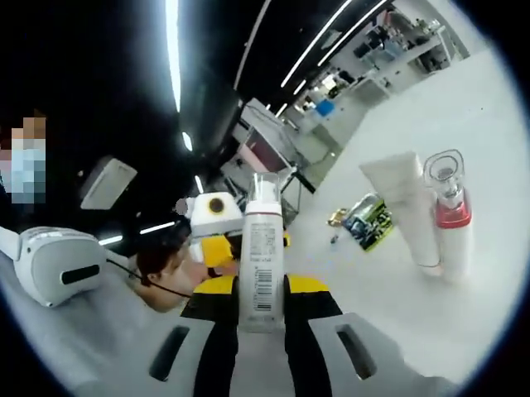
For a 4.1 cm opening, is the white bottle narrow enough?
Yes

What depth does the camera see the white tube at (centimeters)?
Roughly 11.8 cm

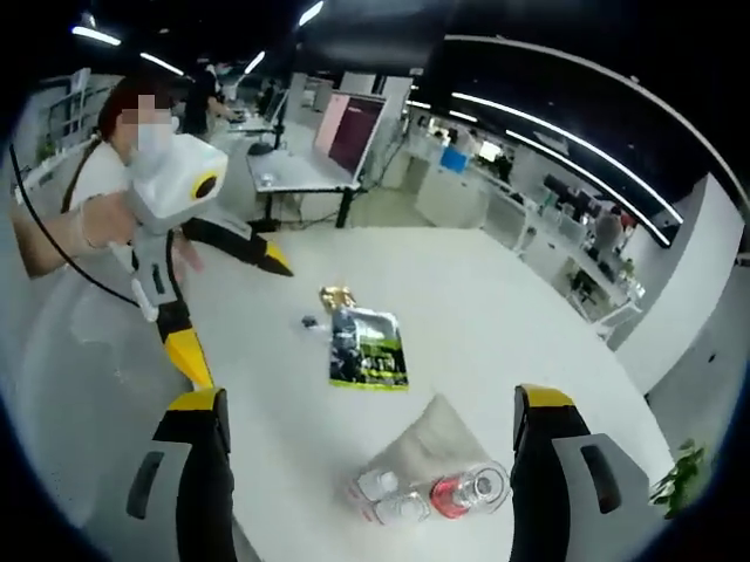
For a 6 cm opening, is the sachet narrow enough?
No

What depth does the camera see the white bottles at (centimeters)?
Roughly 13.8 cm

